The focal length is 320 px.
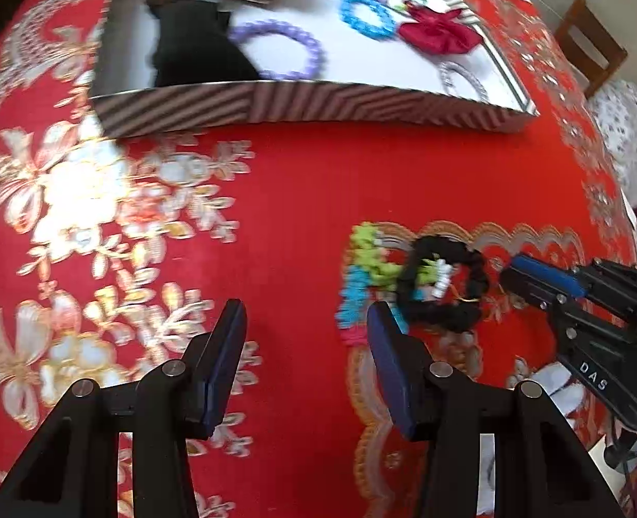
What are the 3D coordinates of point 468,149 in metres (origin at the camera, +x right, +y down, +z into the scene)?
(0.116, -0.082, 0.214)

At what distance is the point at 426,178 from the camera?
0.19 metres

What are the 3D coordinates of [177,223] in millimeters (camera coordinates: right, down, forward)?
(-67, -16, 140)

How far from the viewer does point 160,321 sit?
5.07 inches

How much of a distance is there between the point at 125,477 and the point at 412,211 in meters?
0.21

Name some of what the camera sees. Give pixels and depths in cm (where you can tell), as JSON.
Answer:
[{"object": "silver ring", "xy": [462, 77]}, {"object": "blue bracelet", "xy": [369, 15]}, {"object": "black scrunchie", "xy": [443, 289], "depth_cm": 16.6}, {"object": "multicoloured coil bracelet", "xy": [361, 278]}, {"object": "purple bracelet", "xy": [281, 46]}, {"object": "red scrunchie", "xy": [438, 31], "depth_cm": 21.6}]

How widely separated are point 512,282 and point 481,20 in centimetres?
38.8

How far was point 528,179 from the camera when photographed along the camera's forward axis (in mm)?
235

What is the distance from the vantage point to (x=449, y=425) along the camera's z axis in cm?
6.1

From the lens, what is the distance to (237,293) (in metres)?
0.14

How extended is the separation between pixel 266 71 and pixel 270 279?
125mm

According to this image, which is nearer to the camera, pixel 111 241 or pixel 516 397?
pixel 516 397

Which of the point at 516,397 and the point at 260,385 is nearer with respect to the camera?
the point at 516,397

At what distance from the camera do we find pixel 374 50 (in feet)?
0.68

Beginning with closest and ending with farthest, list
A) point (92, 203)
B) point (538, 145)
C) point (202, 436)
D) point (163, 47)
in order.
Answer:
1. point (202, 436)
2. point (163, 47)
3. point (92, 203)
4. point (538, 145)

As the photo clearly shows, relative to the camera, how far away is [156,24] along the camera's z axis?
156mm

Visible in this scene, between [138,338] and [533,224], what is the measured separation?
0.940ft

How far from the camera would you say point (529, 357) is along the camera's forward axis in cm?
19.1
